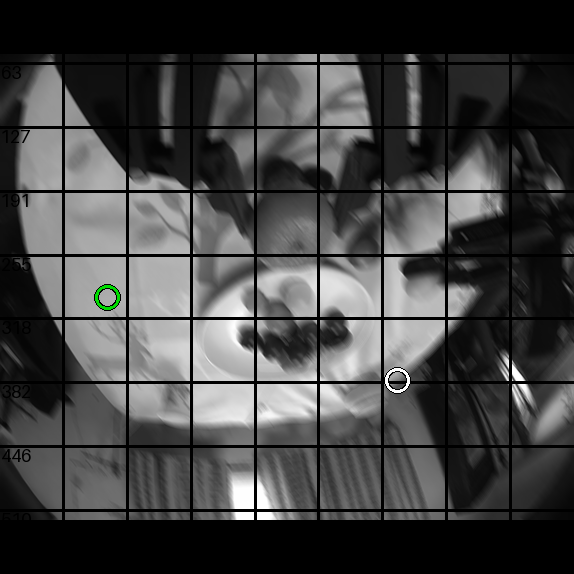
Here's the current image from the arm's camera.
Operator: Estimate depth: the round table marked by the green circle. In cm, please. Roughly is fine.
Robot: 22 centimeters
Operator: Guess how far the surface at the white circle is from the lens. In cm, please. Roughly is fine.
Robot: 109 centimeters
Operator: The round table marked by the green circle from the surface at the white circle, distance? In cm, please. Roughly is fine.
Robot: 134 centimeters
